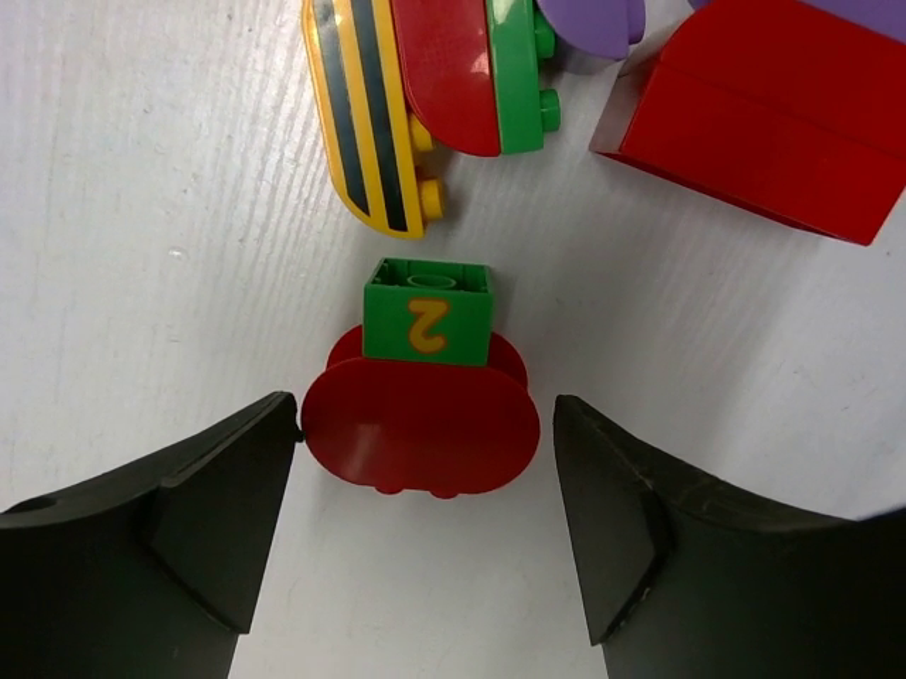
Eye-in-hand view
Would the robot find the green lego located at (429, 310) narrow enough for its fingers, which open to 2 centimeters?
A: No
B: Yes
A
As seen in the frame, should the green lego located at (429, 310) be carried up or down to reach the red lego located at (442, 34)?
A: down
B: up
B
